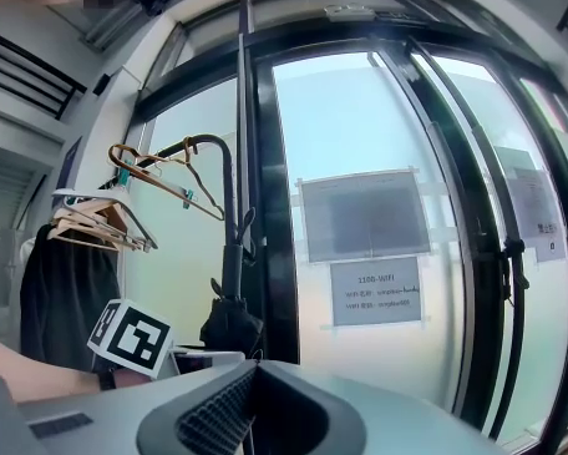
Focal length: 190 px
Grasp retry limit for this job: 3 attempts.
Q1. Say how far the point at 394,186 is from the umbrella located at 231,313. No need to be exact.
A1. 673 mm

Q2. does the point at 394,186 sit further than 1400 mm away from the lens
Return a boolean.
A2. False

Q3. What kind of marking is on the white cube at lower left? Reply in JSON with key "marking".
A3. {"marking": "black and white square fiducial tag pattern"}

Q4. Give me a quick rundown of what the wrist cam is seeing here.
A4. The view faces black-framed frosted glass doors with paper notices taped to them. On the left there's a rack with several hangers and a dark garment, plus a cube with a black and white marker held near someone's arm. Part of the gripper fills the bottom of the frame.

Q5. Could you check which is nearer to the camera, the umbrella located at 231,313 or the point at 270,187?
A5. The umbrella located at 231,313

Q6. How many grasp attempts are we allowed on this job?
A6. The limit is 3 attempts.

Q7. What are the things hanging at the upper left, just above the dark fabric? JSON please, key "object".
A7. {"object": "clothes hangers"}

